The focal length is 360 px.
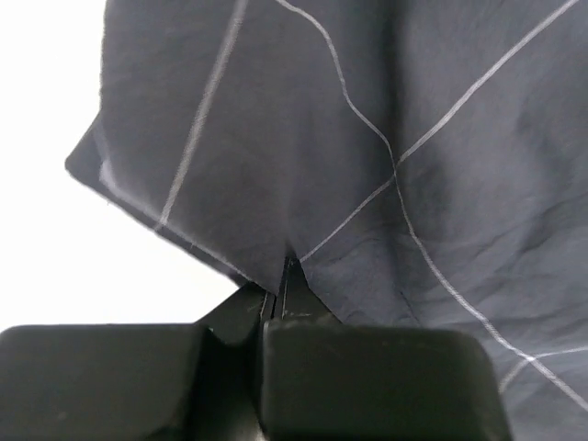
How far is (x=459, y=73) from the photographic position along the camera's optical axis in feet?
0.37

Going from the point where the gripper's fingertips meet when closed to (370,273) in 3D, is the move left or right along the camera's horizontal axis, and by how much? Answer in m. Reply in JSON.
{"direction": "right", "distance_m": 0.036}

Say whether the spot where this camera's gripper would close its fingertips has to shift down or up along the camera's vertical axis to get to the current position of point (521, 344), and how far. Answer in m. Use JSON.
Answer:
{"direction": "down", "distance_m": 0.036}

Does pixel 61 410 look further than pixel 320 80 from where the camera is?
No

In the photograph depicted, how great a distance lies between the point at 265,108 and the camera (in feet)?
0.38

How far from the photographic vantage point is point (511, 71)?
113mm

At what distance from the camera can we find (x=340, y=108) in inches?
4.89

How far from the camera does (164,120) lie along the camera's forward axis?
108 mm

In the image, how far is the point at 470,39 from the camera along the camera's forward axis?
10.9 cm

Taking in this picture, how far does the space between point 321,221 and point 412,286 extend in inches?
1.94

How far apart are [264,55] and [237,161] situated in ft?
0.11

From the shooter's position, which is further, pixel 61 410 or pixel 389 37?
pixel 389 37

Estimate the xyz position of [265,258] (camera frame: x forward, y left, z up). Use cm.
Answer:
(12.4, 1.0, -1.3)

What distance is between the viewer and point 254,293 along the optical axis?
3.98 inches

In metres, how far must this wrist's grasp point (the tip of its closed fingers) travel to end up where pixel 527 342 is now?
0.11

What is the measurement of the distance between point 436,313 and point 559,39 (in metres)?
0.10

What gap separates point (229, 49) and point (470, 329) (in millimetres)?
142

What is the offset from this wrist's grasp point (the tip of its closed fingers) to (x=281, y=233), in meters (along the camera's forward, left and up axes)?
(-0.022, -0.001, 0.012)

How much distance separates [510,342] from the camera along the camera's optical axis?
15.3 centimetres

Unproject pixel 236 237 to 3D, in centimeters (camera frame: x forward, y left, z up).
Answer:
(12.0, 1.9, -0.6)

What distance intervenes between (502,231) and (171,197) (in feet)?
0.39

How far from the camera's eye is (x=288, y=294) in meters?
0.10

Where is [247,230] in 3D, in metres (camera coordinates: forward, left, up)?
(0.121, 0.016, -0.003)

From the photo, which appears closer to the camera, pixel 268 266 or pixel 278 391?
pixel 278 391

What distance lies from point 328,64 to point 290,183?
0.04 m
